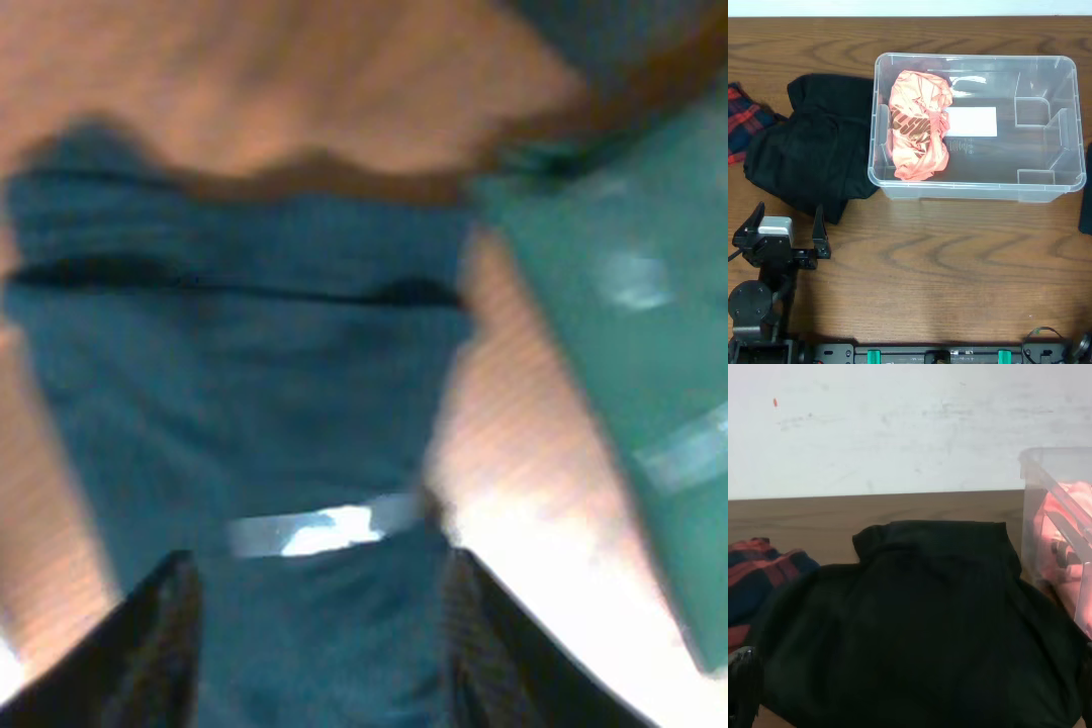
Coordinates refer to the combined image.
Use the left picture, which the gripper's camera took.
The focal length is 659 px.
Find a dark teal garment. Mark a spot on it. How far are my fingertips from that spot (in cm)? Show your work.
Where the fingertips would meet: at (320, 602), depth ≈ 9.5 cm
Dark teal garment: at (247, 385), depth ≈ 22.7 cm
Ahead = object depth - fingertip depth = 22.7 - 9.5 = 13.2 cm
Right of the fingertips ≈ -2.5 cm
Down from the fingertips ≈ -2.7 cm
Straight-line distance = √(ahead² + right² + down²) = √(13.2² + (-2.5)² + (-2.7)²) = 13.7 cm
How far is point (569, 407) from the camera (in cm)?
22.0
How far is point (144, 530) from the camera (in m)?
0.239
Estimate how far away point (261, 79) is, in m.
0.214
